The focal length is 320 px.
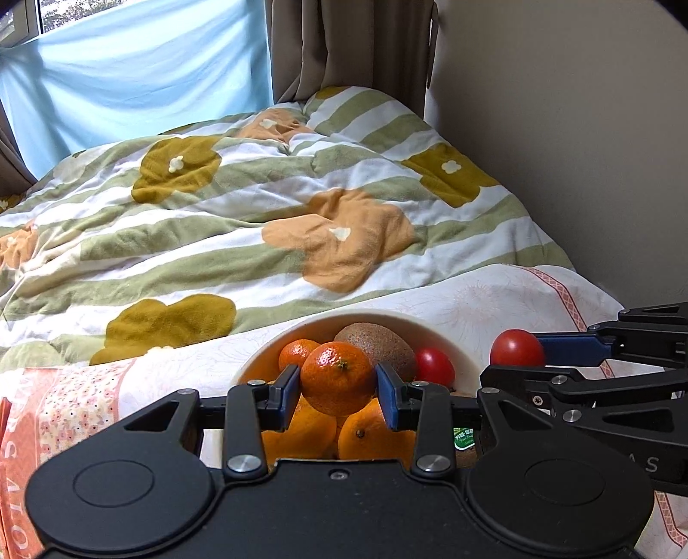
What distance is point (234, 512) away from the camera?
0.155 ft

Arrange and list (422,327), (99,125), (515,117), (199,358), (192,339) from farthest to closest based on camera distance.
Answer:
(99,125)
(515,117)
(192,339)
(199,358)
(422,327)

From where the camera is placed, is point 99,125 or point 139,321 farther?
point 99,125

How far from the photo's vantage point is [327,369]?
0.13 metres

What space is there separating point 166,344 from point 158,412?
1.457 feet

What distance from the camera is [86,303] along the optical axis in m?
0.50

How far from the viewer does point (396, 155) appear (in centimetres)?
81.7

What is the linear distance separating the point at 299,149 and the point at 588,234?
80.4 cm

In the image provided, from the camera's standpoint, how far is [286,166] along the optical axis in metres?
0.66

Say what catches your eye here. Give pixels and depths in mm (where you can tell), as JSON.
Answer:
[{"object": "white bowl", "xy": [379, 320], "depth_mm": 242}, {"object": "red tomato", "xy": [434, 366], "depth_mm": 219}, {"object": "tangerine", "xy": [338, 376], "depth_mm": 132}, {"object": "patterned orange cloth", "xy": [43, 413]}, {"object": "rumpled green-striped flower quilt", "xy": [258, 207], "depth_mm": 631}]

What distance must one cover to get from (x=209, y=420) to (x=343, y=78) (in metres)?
1.12

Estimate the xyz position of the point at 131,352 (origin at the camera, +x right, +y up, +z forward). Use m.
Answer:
(-0.339, -0.089, 0.441)

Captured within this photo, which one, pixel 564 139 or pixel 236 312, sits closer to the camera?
pixel 236 312

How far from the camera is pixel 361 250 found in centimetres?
56.8

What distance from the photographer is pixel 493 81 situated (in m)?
0.76

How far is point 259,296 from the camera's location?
0.51 metres

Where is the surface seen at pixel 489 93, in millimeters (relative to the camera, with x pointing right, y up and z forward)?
(490, 666, 802)

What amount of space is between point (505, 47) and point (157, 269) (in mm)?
1110
